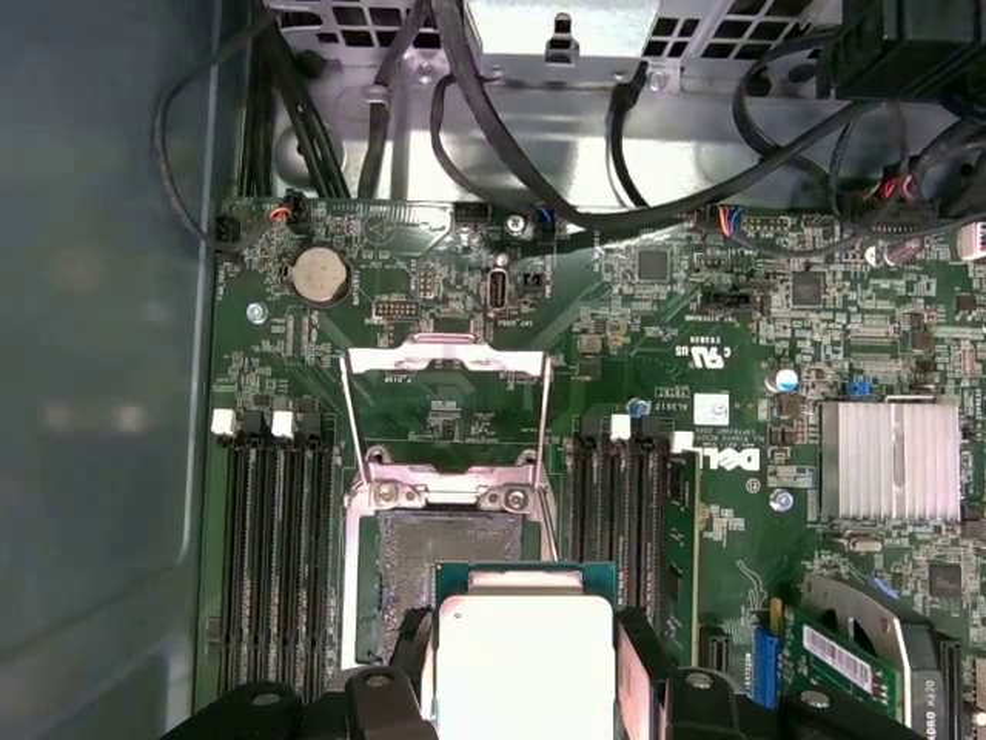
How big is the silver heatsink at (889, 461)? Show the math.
Actual size: about 4.8 cm
Endpoints: (821, 461), (959, 461)
Size in the image = 959 - 821 = 138 px
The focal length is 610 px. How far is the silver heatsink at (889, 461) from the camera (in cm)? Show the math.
Depth = focal length * actual size / size in the image = 610 * 4.8 / 138 = 21.2 cm
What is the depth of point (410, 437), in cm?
22.4
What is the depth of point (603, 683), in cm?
14.5
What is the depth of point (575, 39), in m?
0.148
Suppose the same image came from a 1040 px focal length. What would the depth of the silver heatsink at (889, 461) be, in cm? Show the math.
Depth = focal length * actual size / size in the image = 1040 * 4.8 / 138 = 36.2 cm
